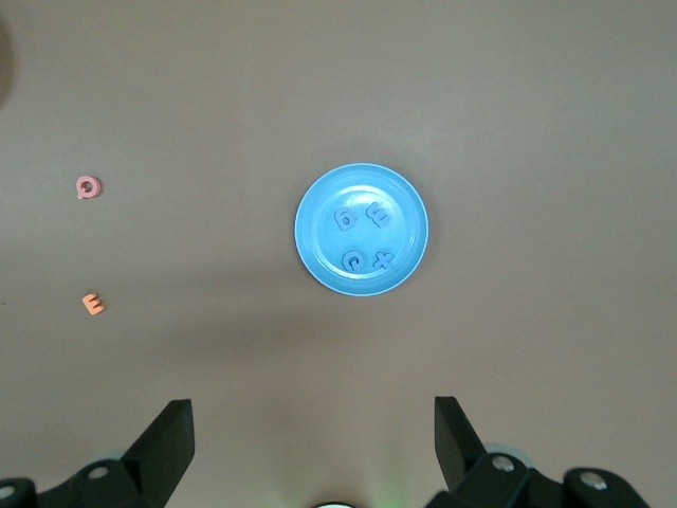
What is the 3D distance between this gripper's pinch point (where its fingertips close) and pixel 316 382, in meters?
0.53

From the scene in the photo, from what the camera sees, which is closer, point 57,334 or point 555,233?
point 555,233

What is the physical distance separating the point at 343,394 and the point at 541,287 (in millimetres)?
357

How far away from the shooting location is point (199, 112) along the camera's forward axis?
0.61m

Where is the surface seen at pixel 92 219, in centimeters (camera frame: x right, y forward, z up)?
(-38.7, 63.3, 5.6)

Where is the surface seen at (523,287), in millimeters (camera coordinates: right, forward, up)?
(284, 637, -49)

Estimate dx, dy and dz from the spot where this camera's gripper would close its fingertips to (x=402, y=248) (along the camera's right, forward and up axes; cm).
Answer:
(10.5, 46.4, 7.1)

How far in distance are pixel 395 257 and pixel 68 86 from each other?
55.4 cm

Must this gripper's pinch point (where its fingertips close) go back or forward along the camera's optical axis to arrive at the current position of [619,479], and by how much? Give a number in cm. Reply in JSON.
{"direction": "back", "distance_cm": 6.9}

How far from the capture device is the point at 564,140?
0.60m

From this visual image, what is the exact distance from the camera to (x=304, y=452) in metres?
0.69

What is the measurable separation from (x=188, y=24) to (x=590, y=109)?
1.967 feet

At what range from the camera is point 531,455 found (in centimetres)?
67.9

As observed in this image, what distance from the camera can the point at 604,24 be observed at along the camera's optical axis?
22.73 inches

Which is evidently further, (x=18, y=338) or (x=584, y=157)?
(x=18, y=338)

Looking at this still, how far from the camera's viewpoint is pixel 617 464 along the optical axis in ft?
2.23

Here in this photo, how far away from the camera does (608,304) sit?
63.8 cm

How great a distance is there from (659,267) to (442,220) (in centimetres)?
34.5

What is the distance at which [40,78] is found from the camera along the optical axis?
1.984ft

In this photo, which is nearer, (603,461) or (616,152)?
(616,152)

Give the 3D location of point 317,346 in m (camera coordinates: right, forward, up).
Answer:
(-0.037, 0.658, -0.146)

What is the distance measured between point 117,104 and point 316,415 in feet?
1.89

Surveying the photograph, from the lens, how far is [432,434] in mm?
677

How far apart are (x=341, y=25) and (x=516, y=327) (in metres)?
0.53

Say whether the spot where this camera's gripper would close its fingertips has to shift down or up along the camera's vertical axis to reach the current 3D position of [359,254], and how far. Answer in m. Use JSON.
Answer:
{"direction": "up", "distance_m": 0.062}
